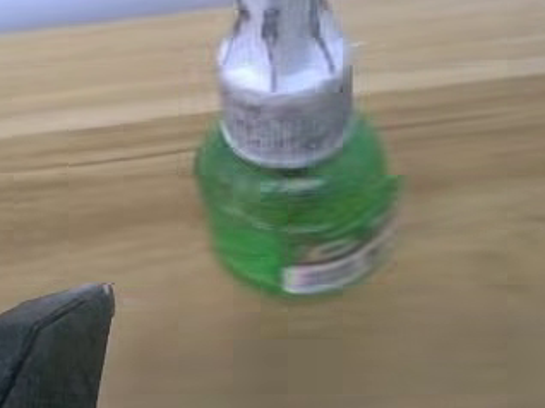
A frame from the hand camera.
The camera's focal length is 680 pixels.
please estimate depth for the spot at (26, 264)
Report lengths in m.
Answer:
~0.16 metres
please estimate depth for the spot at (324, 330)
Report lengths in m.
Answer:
~0.14 metres
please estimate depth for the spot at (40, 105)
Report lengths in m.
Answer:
~0.21 metres
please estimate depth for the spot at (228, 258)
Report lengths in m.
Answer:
~0.15 metres
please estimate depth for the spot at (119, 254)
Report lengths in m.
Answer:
~0.16 metres
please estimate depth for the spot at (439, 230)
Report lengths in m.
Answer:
~0.16 metres
